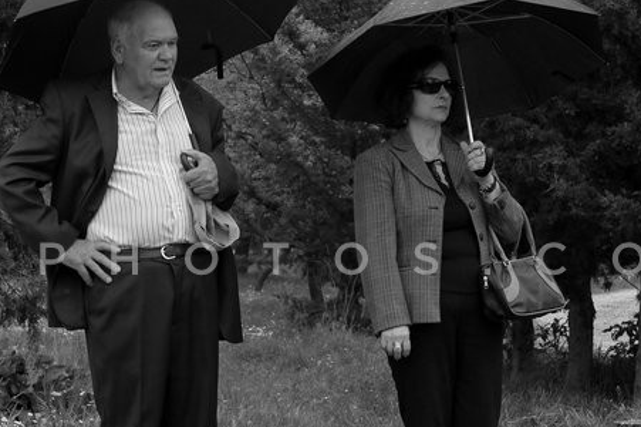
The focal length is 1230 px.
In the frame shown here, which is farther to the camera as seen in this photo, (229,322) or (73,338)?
(73,338)

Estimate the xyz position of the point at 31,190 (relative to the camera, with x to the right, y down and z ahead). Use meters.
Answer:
(-0.85, -0.07, 3.56)

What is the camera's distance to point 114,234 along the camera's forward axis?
3.59 m

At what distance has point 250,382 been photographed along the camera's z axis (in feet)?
31.0

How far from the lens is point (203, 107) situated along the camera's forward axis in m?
3.86

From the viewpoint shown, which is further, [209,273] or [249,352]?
[249,352]

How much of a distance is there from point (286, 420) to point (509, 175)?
293 cm

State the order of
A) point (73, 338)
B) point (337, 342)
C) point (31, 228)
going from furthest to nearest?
point (337, 342) > point (73, 338) > point (31, 228)

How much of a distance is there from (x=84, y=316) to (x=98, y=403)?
0.26 m

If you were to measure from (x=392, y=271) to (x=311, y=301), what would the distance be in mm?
11939

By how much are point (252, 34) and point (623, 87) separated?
195 inches

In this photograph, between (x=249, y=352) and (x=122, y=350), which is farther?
(x=249, y=352)

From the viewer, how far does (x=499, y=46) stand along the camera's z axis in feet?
14.4

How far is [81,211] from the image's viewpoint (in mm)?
3609

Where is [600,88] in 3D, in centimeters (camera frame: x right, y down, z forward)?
(197, -88, 877)

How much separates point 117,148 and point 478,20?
4.30 ft

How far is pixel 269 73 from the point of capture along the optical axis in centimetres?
1497

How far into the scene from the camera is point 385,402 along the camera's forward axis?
886cm

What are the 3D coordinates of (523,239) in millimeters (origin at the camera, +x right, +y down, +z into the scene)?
(680, 89, 4134)

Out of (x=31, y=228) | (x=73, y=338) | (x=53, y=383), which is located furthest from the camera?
(x=73, y=338)

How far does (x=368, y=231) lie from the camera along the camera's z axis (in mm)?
3815

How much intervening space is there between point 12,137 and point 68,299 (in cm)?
147

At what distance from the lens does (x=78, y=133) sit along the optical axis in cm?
365
